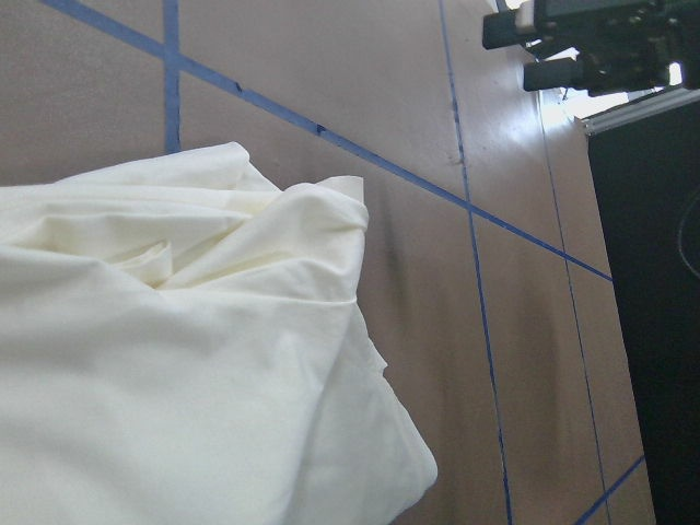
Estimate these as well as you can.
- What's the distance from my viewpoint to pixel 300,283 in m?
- Approx. 0.276 m.
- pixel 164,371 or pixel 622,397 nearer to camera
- Pixel 164,371.
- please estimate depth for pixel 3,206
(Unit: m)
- Approx. 0.187 m.
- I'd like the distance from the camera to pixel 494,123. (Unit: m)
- Approx. 0.735 m.
